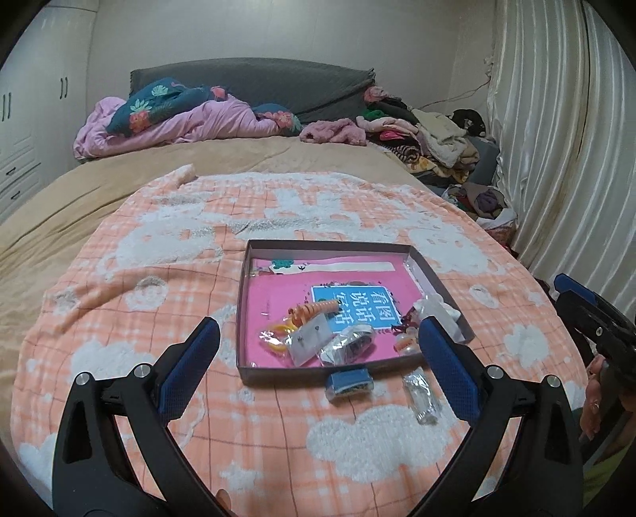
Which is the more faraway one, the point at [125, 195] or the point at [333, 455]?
The point at [125, 195]
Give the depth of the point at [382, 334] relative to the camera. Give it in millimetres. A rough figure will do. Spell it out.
Three hundred nine millimetres
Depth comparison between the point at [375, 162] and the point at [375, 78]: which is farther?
The point at [375, 78]
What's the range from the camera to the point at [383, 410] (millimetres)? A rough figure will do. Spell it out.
Two hundred twenty-five millimetres
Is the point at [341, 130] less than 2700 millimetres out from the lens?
Yes
